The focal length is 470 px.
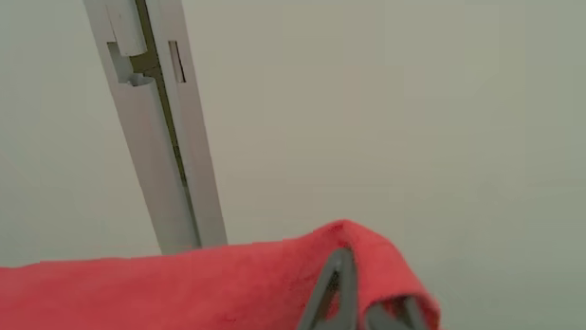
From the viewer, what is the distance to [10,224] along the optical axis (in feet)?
1.730

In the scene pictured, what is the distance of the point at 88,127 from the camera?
1.547 ft

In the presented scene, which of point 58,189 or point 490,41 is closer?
point 490,41

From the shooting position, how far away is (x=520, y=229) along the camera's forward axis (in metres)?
0.465

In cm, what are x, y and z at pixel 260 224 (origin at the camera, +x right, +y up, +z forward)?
(-3.4, -6.3, 49.8)

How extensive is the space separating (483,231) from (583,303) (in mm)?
164

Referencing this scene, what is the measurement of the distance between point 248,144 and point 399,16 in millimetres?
180

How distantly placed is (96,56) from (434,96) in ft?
0.995

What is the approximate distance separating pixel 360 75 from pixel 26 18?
29.1 cm

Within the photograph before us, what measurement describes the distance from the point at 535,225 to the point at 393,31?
0.249m

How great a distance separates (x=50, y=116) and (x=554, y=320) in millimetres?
582

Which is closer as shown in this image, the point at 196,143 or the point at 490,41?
the point at 490,41

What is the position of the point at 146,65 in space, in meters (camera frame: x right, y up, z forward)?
(-0.128, 0.087, 0.441)

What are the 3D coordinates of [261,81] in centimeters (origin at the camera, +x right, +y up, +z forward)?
(-2.7, 7.5, 43.5)

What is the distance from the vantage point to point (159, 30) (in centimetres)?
42.8

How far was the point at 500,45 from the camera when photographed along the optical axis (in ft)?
1.307

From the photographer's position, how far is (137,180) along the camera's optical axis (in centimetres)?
49.1

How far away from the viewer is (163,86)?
0.448 m

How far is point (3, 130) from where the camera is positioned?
48.1 cm

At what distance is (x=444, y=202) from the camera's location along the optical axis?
46.2 centimetres

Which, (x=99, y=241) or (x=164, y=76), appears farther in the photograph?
(x=99, y=241)
